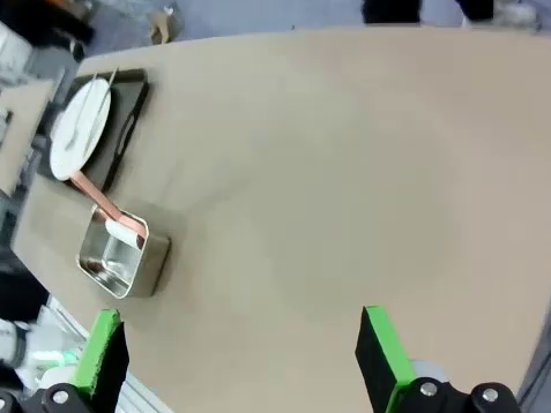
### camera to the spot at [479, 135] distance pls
415 millimeters.

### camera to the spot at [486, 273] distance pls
377 millimeters.

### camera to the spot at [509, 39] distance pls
414 millimeters.

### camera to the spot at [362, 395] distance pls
411 millimeters.

